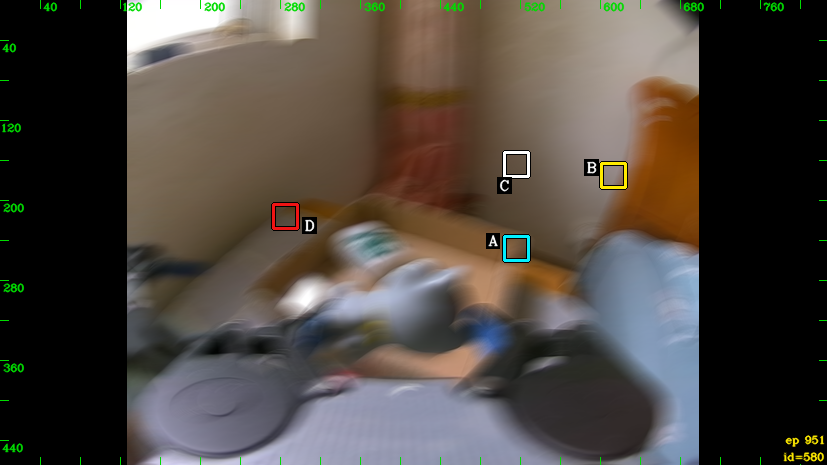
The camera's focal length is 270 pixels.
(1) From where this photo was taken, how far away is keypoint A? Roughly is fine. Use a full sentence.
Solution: The camera is separated from keypoint A by 0.34 metres.
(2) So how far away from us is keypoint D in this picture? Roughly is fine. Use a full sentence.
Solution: The photo places keypoint D at a depth of 0.50 metres.
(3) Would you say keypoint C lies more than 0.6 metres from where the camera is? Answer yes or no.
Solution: yes
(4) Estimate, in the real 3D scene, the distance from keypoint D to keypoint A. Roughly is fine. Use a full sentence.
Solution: The real-world distance between keypoint D and keypoint A is approximately 0.43 metres.
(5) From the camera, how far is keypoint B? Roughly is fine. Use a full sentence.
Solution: Keypoint B appears at a camera distance of 0.83 metres.
